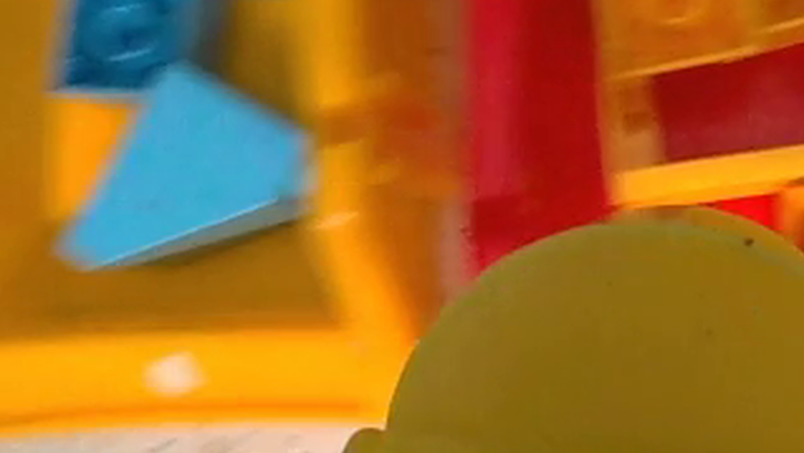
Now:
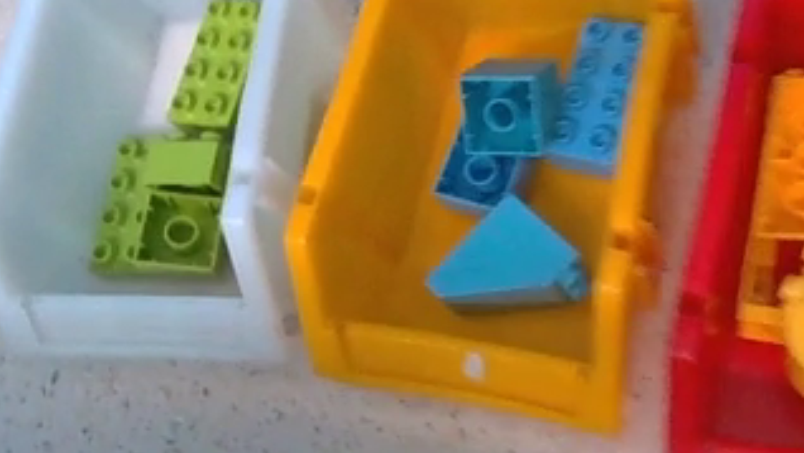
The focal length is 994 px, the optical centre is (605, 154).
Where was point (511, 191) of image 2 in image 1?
[181, 55]
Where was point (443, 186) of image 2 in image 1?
[73, 74]
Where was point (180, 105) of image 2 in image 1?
out of view
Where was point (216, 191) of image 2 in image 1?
out of view
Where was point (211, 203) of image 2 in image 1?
out of view
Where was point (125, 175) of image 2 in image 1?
out of view
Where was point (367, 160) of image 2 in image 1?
out of view
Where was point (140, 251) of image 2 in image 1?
out of view
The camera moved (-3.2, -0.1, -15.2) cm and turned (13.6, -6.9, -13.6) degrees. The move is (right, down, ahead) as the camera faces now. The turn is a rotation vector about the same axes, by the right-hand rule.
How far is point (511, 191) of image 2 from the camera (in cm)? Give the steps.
In image 1: (181, 55)
Lens distortion: small
Corrected for the turn = (181, 55) rotated by (-13.6, 6.9, 13.6) degrees = (323, 210)
Disparity in x = 323 - 511 = -188 px
Pixels from centre = 323 - 605 = -282 px
Depth = (focal length × move right - pixels from centre × move ahead) / disparity = (994 × (-3.2) - (-282) × (-15.2)) / (-188) = (-3180.8 - 4286.4) / (-188) = -7467.2 / (-188) = 39.7 cm
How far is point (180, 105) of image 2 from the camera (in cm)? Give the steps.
In image 1: out of view, so can't triangulate
Estimated depth ≈ 43.7 cm
